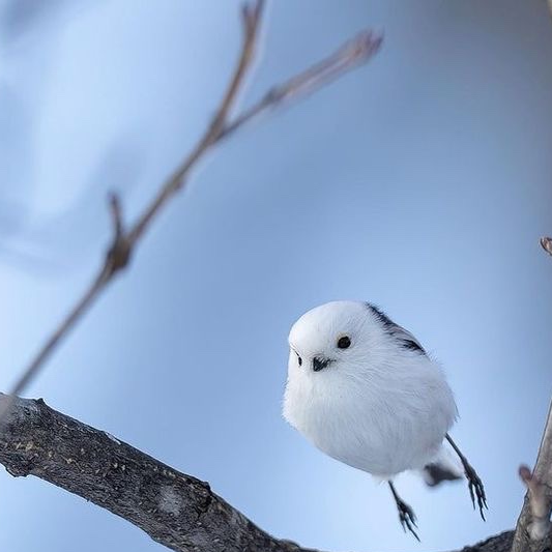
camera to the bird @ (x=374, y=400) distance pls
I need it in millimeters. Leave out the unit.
434
